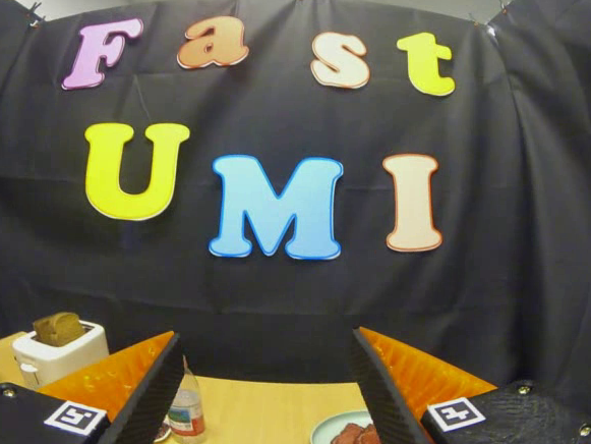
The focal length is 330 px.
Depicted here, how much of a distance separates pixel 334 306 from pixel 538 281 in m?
0.567

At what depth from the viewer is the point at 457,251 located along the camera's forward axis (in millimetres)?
836

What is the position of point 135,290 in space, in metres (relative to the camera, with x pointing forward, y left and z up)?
(0.834, 0.448, -0.231)

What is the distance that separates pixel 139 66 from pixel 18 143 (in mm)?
530

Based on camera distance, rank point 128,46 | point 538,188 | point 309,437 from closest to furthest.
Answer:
point 309,437 < point 538,188 < point 128,46

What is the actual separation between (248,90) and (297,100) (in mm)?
150

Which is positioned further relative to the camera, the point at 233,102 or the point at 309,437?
the point at 233,102

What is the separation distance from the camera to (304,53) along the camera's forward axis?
0.898 m

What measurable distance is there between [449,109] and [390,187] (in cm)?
36.4

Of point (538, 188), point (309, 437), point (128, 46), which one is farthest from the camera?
point (128, 46)

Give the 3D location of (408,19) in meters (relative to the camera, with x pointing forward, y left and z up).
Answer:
(0.927, -0.439, 0.818)

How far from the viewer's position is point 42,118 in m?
0.803

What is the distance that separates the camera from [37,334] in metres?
0.446

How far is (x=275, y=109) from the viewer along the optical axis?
2.884ft

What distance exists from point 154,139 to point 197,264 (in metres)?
0.424

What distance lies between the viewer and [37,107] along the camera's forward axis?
800 mm

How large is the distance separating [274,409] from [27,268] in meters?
0.886

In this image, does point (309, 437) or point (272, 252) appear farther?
point (272, 252)

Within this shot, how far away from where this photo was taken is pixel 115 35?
0.833 m

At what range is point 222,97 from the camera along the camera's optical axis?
0.874m

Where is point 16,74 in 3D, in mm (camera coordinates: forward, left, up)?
(791, 1078, 633)

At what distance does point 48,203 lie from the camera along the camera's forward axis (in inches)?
31.56

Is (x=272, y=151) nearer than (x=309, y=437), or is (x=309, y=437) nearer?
(x=309, y=437)
